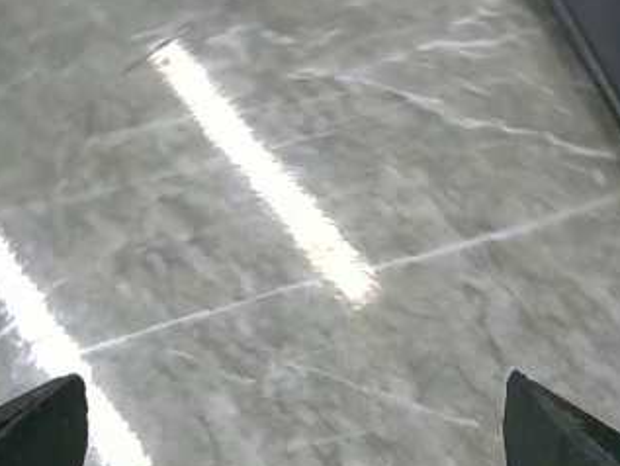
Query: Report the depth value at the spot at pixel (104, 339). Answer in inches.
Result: 14.8 in
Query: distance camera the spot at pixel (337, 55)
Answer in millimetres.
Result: 408 mm
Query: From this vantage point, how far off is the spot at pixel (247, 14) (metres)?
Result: 0.421 m
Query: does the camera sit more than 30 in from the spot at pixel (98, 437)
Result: no
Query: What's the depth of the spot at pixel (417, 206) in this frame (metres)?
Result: 0.380 m
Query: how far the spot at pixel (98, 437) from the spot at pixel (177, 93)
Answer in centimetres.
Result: 18.0 cm
